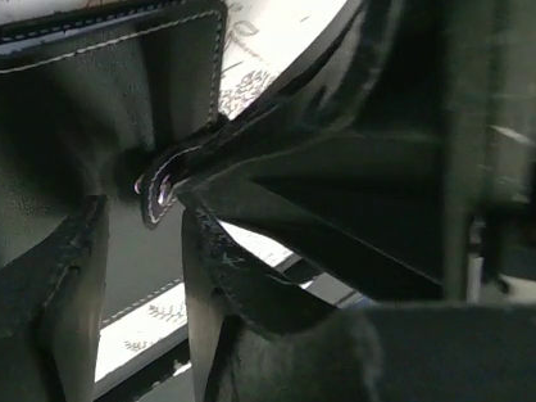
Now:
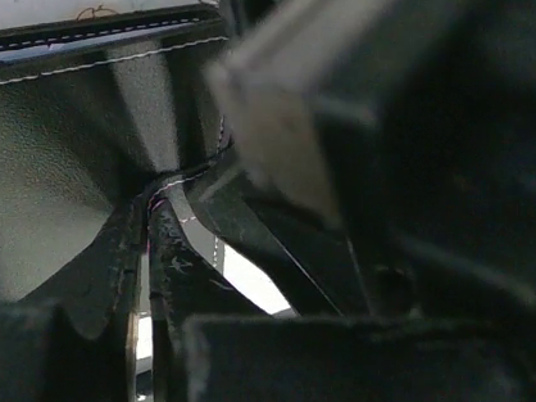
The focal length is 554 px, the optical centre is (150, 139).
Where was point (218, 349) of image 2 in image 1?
on the gripper
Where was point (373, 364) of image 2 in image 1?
on the gripper
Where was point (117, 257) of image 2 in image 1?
on the gripper
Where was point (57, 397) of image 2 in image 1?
on the gripper
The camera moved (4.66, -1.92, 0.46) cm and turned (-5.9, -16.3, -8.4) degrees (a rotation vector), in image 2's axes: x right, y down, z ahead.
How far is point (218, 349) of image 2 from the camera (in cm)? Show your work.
In image 1: it moves with the camera, so can't triangulate
Depth by eye ≈ 3.2 cm
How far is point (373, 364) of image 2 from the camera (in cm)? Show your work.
In image 1: it moves with the camera, so can't triangulate
Depth by eye ≈ 3.1 cm
